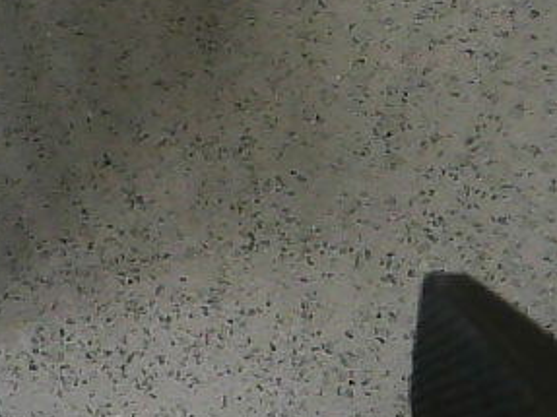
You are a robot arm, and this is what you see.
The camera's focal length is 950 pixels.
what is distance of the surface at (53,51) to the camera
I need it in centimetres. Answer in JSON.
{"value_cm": 39.4}
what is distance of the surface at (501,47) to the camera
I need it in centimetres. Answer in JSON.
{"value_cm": 39.3}
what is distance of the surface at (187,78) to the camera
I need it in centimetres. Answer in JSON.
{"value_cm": 38.6}
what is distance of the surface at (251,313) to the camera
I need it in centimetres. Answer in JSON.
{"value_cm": 33.5}
